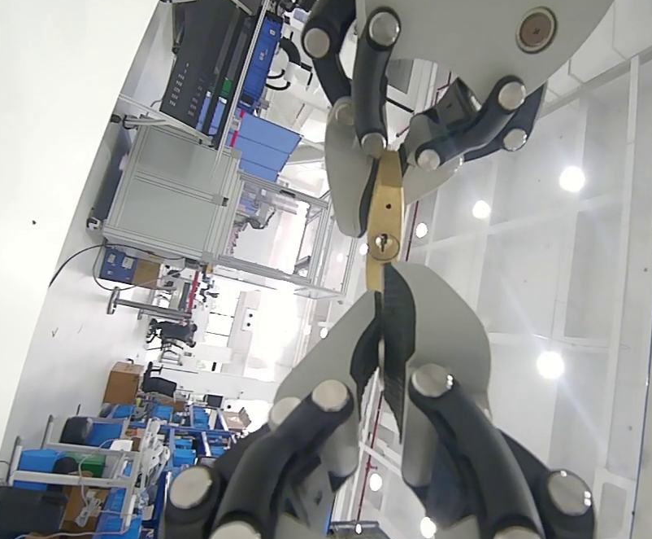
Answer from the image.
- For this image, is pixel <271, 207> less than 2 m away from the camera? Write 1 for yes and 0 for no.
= 0
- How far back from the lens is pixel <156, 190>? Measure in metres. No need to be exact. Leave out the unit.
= 2.7
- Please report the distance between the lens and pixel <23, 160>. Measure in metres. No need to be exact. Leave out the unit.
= 0.3
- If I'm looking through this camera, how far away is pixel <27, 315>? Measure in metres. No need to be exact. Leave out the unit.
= 0.3
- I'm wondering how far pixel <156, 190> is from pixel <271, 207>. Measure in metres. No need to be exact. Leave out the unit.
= 0.9
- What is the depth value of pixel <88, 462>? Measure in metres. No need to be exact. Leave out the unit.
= 2.9
